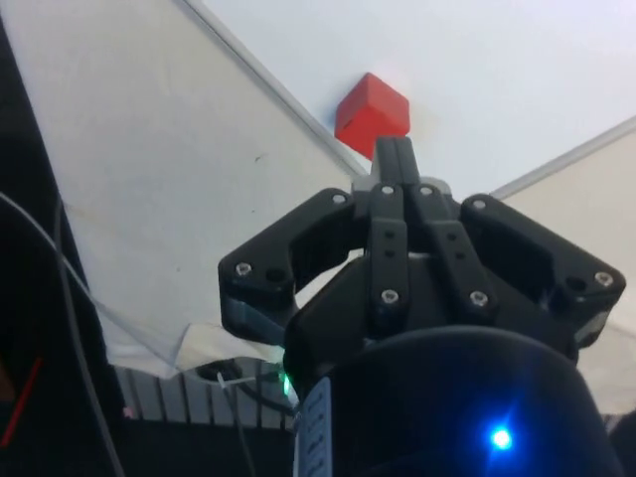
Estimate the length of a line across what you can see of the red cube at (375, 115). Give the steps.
Actual span ≈ 6.7 cm
Edges: (352, 148), (394, 90)
Span in the image = √((394 − 352)² + (148 − 90)²) = 72 px
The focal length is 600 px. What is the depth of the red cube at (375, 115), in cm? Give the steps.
Distance = focal length × actual span / span in the image = 600 × 6.7 / 72 = 55.8 cm
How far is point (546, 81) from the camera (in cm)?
55.5
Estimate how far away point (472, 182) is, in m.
0.640
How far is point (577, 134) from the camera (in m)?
0.592
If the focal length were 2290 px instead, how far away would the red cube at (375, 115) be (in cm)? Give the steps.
Distance = focal length × actual span / span in the image = 2290 × 6.7 / 72 = 213.1 cm
